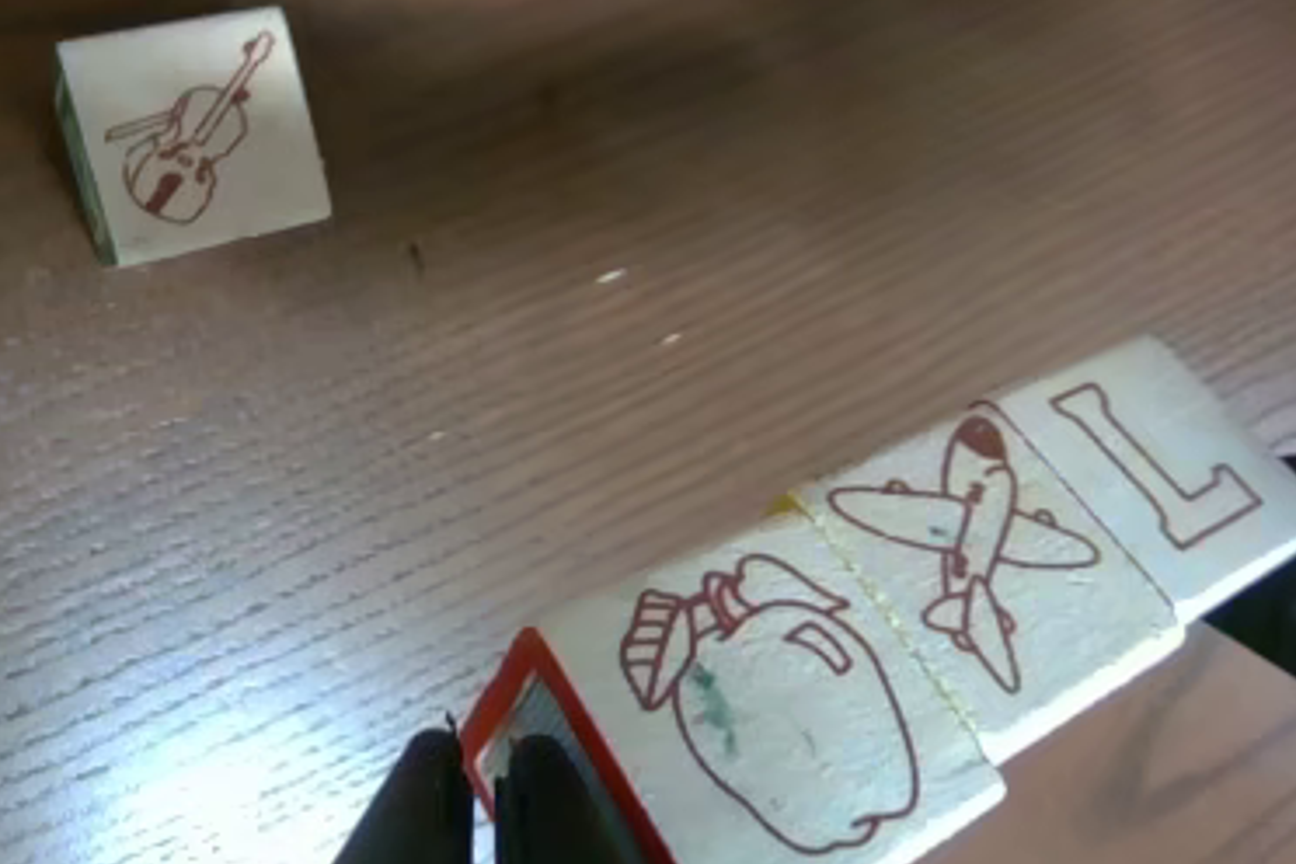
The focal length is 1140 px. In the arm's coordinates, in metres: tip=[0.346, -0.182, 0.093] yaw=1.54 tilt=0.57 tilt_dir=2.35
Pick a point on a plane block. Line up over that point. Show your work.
Plane block: at (970, 548)
Spot straight below the gripper: (232, 562)
Error right in the picture ≈ 0.047 m
Error up in the picture ≈ 0.019 m
Picture right, in the arm's axes = (cos(yaw), sin(yaw)) = (cos(1.54), sin(1.54)) = (0.031, 1.000)
Picture up, in the arm's axes = (-sin(yaw), cos(yaw)) = (-1.000, 0.031)
Move = error right · picture right + error up · picture up = 0.047 · (0.031, 1.000) + 0.019 · (-1.000, 0.031) = (-0.018, 0.048) m
New position = tip + move = (0.346, -0.182) + (-0.018, 0.048) = (0.328, -0.134) m
Length of the move = √((-0.018)² + 0.048²) = 0.051 m
Lined up before moving (within 0.02 m)? 0.051 ≥ 0.02, so no
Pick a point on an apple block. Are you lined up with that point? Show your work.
Apple block: at (796, 722)
Spot straight below the gripper: (232, 562)
Error right in the picture ≈ 0.022 m
Error up in the picture ≈ 0.008 m, after correcting for the viewing angle (in raw pixels, the point is below the landing spot)
Picture right, in the arm's axes = (cos(yaw), sin(yaw)) = (cos(1.54), sin(1.54)) = (0.031, 1.000)
Picture up, in the arm's axes = (-sin(yaw), cos(yaw)) = (-1.000, 0.031)
Move = error right · picture right + error up · picture up = 0.022 · (0.031, 1.000) + 0.008 · (-1.000, 0.031) = (-0.007, 0.022) m
New position = tip + move = (0.346, -0.182) + (-0.007, 0.022) = (0.339, -0.160) m
Length of the move = √((-0.007)² + 0.022²) = 0.023 m
Lined up (within 0.02 m)? 0.023 ≥ 0.02, so no
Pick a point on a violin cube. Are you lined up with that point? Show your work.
Violin cube: at (193, 134)
Spot straight below the gripper: (232, 562)
Error right in the picture ≈ -0.011 m
Error up in the picture ≈ 0.065 m
Picture right, in the arm's axes = (cos(yaw), sin(yaw)) = (cos(1.54), sin(1.54)) = (0.031, 1.000)
Picture up, in the arm's axes = (-sin(yaw), cos(yaw)) = (-1.000, 0.031)
Move = error right · picture right + error up · picture up = -0.011 · (0.031, 1.000) + 0.065 · (-1.000, 0.031) = (-0.065, -0.009) m
New position = tip + move = (0.346, -0.182) + (-0.065, -0.009) = (0.281, -0.191) m
Length of the move = √((-0.065)² + (-0.009)²) = 0.066 m
Lined up (within 0.02 m)? 0.066 ≥ 0.02, so no
